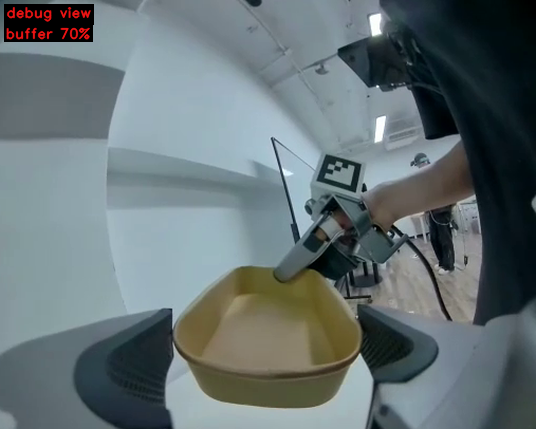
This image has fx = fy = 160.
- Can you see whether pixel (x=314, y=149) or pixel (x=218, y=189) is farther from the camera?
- pixel (x=314, y=149)
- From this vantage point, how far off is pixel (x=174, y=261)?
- 22.9 in
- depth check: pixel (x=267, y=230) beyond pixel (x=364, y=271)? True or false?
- false
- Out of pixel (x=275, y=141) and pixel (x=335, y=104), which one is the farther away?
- pixel (x=335, y=104)
